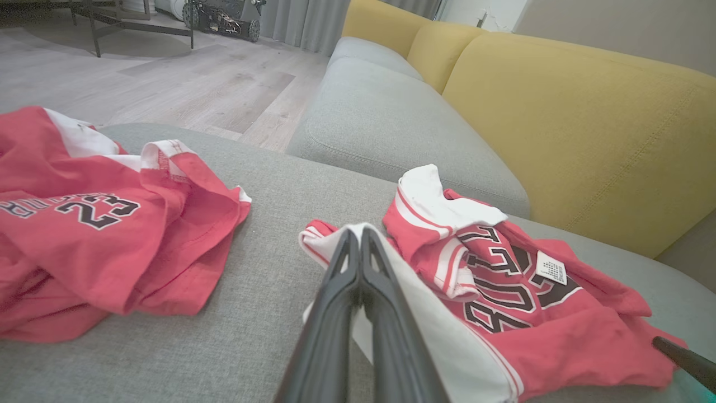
1. which of the point at <587, 31> and the yellow backrest @ <588, 112> does the camera see from farther away
point at <587, 31>
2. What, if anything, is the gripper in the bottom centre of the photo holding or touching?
It seems to be touching or just above the white part of a garment; it's hard to tell.
3. Does the grey seat @ <391, 128> sit beyond the 1000 mm mark from the camera?
no
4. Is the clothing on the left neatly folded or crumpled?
The clothing on the left is crumpled.
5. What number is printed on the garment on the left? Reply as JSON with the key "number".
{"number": 23}
